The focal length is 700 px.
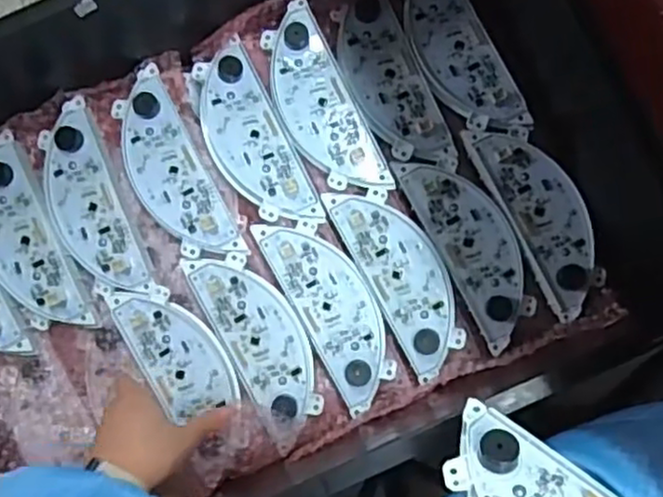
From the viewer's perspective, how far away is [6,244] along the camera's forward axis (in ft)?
2.00

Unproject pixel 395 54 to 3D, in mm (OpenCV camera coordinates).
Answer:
(56, -172, 617)

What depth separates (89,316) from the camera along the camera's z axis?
610 mm

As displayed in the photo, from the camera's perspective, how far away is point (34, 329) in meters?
0.61

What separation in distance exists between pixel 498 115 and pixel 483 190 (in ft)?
0.22

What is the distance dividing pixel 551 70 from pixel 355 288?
0.810 feet

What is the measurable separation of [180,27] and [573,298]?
42.0 centimetres

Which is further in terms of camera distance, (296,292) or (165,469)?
(296,292)

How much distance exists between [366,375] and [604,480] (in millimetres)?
239

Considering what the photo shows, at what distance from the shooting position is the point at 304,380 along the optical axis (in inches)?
23.35

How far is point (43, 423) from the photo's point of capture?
60.4 cm

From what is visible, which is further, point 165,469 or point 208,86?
point 208,86

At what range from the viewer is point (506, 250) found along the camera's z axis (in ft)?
1.94

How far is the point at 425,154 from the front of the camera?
604 mm

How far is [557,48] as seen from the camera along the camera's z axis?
573 mm

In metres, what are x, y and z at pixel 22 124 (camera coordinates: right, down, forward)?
(-0.267, -0.107, 0.608)

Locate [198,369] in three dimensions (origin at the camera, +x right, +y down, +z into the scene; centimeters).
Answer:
(-11.3, 10.2, 59.4)

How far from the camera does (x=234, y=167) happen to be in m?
0.60

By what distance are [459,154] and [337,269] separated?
14.6cm

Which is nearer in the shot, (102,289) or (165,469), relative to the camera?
(165,469)

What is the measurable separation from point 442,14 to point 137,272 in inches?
13.83
